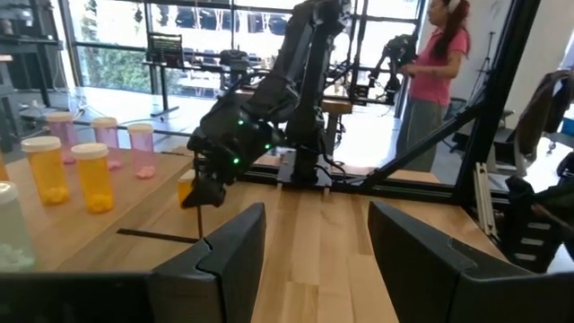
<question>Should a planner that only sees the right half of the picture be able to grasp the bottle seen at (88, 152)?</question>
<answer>no</answer>
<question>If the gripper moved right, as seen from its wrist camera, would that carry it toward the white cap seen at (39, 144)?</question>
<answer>no</answer>
